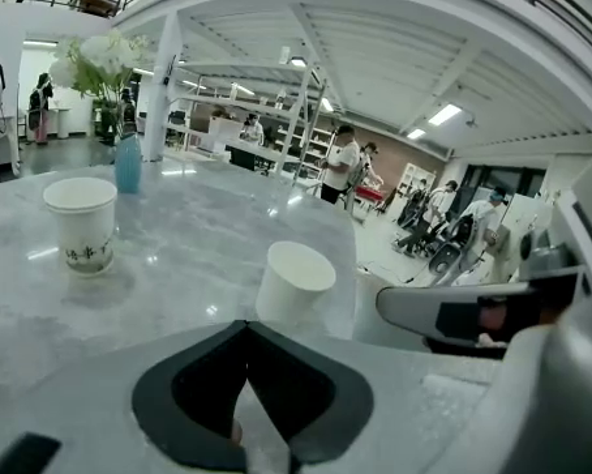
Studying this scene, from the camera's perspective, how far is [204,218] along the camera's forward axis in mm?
335

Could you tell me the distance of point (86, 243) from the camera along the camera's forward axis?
4.55 inches

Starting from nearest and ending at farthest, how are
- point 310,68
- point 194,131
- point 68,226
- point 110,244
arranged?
point 68,226 < point 110,244 < point 310,68 < point 194,131

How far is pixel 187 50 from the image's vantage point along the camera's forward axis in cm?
273.5

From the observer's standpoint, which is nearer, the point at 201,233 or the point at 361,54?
the point at 201,233

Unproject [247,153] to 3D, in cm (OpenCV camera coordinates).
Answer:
(-67.6, -122.0, 264.8)

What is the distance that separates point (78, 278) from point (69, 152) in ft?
13.62

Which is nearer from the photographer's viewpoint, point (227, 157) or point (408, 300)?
point (408, 300)

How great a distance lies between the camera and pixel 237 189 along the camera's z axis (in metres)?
0.55

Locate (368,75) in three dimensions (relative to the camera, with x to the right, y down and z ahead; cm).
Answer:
(150.0, -292.4, 303.3)

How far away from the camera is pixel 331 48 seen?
2493mm

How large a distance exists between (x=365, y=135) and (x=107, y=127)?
264.65 inches

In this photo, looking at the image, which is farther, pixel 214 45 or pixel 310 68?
pixel 214 45

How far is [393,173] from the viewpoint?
5433 mm

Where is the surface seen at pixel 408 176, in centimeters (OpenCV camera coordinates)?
(323.0, -161.7, 530.1)

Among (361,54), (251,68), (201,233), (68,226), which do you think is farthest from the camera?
(361,54)

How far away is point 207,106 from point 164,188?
2.29 meters

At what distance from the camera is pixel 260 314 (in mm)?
201

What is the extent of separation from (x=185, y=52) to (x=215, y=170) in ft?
15.70

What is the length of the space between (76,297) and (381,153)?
6.38 meters

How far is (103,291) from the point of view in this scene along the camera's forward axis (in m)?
0.14

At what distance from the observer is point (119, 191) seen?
0.29 metres

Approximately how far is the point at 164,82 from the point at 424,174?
6.28 m
